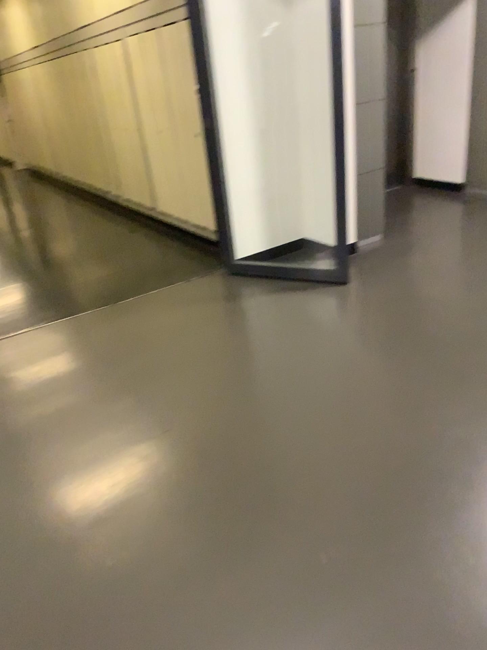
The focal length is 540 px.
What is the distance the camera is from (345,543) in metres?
1.75

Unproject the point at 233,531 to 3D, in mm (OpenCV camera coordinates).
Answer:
(-31, 731, 1846)

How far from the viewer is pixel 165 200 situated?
4922mm

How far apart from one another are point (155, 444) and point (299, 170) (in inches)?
101

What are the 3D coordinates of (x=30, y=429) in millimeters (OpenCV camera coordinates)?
(-1004, 526, 2541)

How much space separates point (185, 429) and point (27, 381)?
3.59 ft

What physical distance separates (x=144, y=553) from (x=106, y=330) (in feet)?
6.18

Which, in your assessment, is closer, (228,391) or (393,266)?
(228,391)

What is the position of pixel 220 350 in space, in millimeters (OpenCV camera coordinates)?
(-123, 184, 3037)

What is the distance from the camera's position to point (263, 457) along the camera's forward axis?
218cm

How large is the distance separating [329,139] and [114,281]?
1976 mm

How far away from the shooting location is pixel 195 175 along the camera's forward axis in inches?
172

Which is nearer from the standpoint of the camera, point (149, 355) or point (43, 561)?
point (43, 561)

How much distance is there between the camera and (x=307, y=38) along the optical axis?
12.1 feet

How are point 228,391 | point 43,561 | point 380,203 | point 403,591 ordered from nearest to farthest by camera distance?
point 403,591 → point 43,561 → point 228,391 → point 380,203

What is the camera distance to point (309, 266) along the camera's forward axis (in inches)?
159

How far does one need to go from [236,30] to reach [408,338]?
94.7 inches

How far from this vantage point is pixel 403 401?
240 centimetres

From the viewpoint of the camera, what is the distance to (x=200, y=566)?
172 centimetres

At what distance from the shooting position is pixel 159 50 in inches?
169

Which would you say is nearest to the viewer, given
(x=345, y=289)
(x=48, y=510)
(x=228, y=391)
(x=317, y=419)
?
(x=48, y=510)

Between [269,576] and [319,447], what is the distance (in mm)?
647

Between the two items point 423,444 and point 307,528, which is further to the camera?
point 423,444
